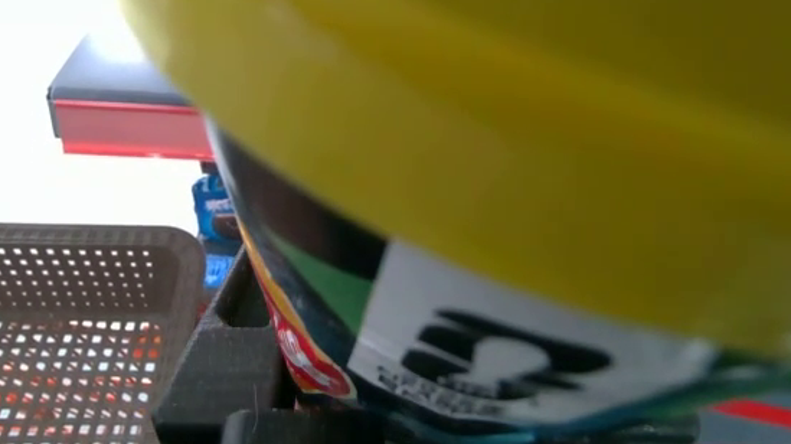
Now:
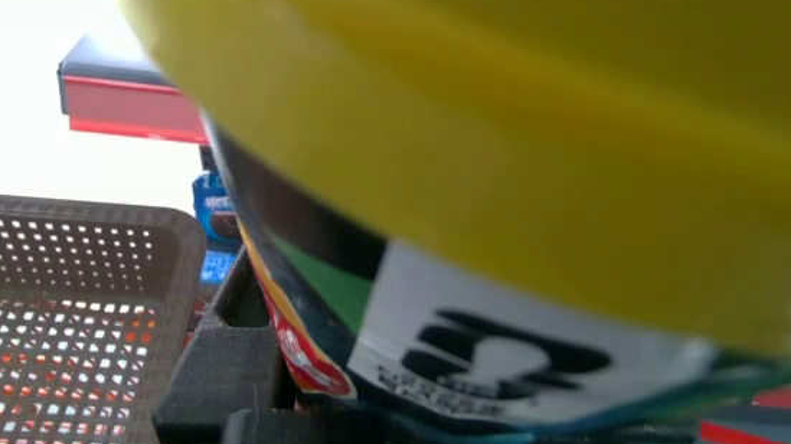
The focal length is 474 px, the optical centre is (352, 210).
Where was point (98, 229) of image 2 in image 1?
[98, 252]
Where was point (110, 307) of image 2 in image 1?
[116, 325]
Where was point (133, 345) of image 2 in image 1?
[141, 360]
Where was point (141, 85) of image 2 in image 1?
[137, 105]
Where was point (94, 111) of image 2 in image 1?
[88, 134]
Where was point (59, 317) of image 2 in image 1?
[68, 337]
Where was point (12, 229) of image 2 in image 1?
[14, 257]
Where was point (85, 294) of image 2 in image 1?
[91, 314]
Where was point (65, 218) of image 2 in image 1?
[65, 243]
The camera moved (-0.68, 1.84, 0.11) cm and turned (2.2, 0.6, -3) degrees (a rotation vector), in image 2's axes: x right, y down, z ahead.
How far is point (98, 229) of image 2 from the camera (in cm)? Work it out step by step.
In image 1: (98, 252)
Lens distortion: small
With the camera's turn undone = (98, 252) rotated by (-2.2, -0.6, 3) degrees = (88, 257)
Shift in y = 257 − 229 = 28 px
Pixels from centre = 257 − 210 = 47 px
Depth = (focal length × move down − pixels from centre × move ahead) / shift = (474 × 1.84 − 47 × 0.11) / 28 = (872.16 − 5.17) / 28 = 866.99 / 28 = 31.0 cm
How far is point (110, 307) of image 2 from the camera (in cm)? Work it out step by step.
In image 1: (116, 325)
Lens distortion: small
With the camera's turn undone = (116, 325) rotated by (-2.2, -0.6, 3) degrees = (101, 332)
Shift in y = 332 − 307 = 25 px
Pixels from centre = 332 − 210 = 122 px
Depth = (focal length × move down − pixels from centre × move ahead) / shift = (474 × 1.84 − 122 × 0.11) / 25 = (872.16 − 13.42) / 25 = 858.74 / 25 = 34.3 cm
